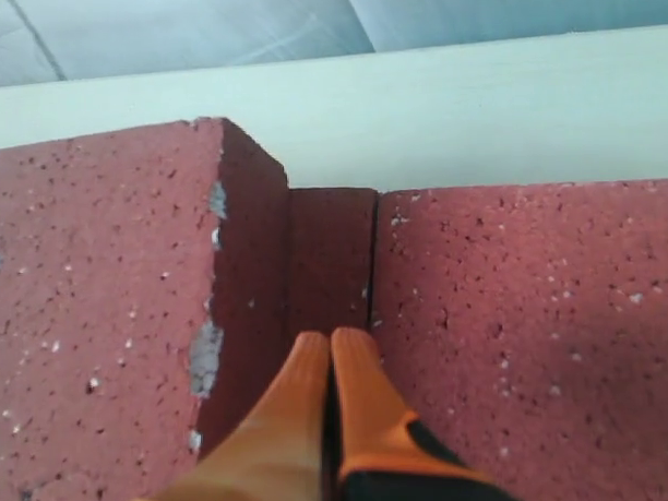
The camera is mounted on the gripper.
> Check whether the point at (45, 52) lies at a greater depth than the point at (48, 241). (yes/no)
yes
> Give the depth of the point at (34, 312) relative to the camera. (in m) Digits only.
0.160
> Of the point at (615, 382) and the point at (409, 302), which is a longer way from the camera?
point at (409, 302)
